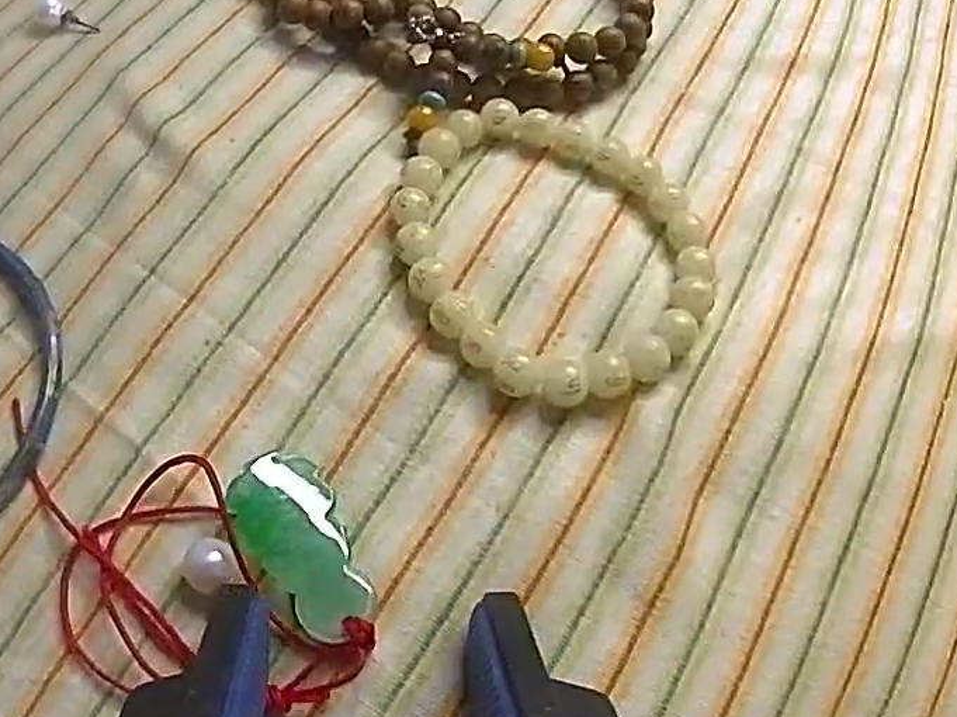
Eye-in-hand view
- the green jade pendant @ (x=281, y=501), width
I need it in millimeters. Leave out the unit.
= 15
